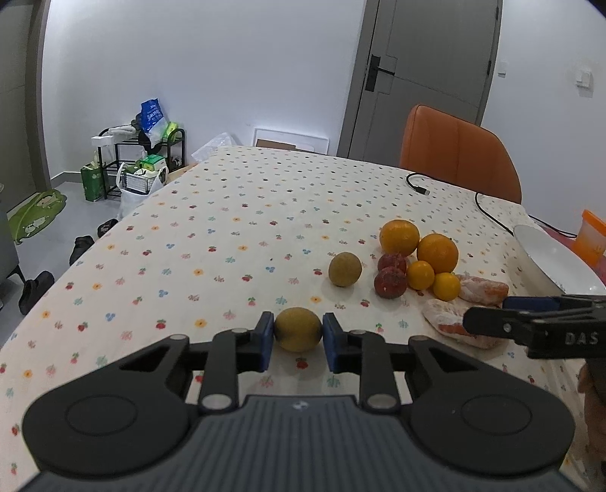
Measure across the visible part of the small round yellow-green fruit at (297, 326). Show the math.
True span ~ 2.5 cm
Opposite edges: (295, 307), (300, 352)
Span in pixels = sqrt((300 - 295)**2 + (352 - 307)**2) = 45 px
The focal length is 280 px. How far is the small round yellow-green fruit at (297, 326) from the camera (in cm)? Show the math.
Depth = focal length * true span / span in pixels = 280 * 2.5 / 45 = 15.6 cm
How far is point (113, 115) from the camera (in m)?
1.577
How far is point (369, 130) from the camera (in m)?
1.577
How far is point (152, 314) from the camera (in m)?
0.163
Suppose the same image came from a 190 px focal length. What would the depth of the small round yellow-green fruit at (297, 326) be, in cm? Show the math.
Depth = focal length * true span / span in pixels = 190 * 2.5 / 45 = 10.6 cm
